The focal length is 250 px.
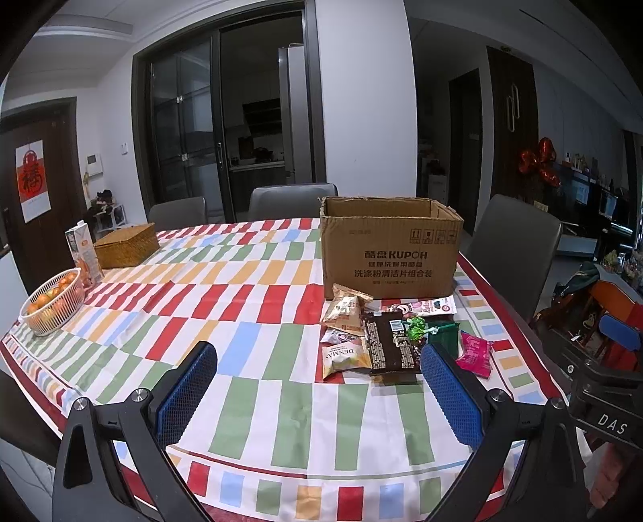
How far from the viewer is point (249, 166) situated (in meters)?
3.352

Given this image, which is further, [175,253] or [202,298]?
[175,253]

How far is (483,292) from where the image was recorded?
0.412 meters

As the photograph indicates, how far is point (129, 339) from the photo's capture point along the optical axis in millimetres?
341

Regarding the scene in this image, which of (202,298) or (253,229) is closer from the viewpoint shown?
(202,298)

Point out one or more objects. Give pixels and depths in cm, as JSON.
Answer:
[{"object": "gold packet", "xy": [346, 311], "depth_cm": 35.7}, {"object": "pale packet marked DENMAS", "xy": [345, 357], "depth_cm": 28.0}, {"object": "striped tablecloth", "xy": [249, 361], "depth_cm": 31.5}, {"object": "long dark packet", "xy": [392, 345], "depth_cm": 28.6}, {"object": "green-wrapped sweet", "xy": [416, 327], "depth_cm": 32.1}, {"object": "open-topped cardboard box", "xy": [389, 252], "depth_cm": 37.4}]

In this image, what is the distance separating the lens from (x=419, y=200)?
463mm

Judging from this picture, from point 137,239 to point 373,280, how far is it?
70.7 centimetres

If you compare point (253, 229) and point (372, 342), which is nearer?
point (372, 342)

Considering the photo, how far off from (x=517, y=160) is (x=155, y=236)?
304.7cm

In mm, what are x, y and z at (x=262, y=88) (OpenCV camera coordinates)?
(-826, -2735, 2846)

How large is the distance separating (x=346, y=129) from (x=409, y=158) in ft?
1.438

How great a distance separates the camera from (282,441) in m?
0.212

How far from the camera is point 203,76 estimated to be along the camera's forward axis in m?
1.242

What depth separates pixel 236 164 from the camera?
3581 mm

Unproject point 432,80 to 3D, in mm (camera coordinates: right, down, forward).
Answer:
(1786, -3021, 2681)

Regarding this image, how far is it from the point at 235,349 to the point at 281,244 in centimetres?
38.7

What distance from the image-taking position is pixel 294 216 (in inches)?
37.88
